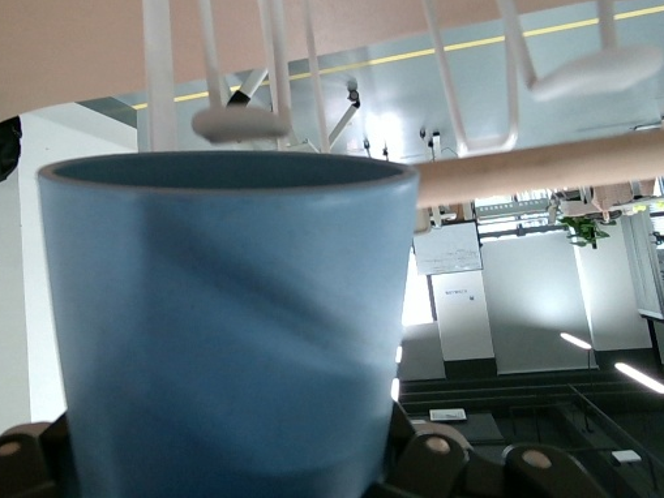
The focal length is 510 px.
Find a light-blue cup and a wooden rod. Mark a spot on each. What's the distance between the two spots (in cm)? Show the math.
Light-blue cup: at (227, 283), depth: about 7.6 cm
Wooden rod: at (639, 155), depth: about 13.6 cm
Difference across the image: about 10.8 cm
Depth difference = 13.6 - 7.6 = 6.0 cm
Straight-line distance = sqrt(difference across the image^2 + depth difference^2) = sqrt(10.8^2 + 6.0^2) = 12.4 cm
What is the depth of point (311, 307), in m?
0.081
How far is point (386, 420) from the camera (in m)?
0.104
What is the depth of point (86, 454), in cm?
9.5
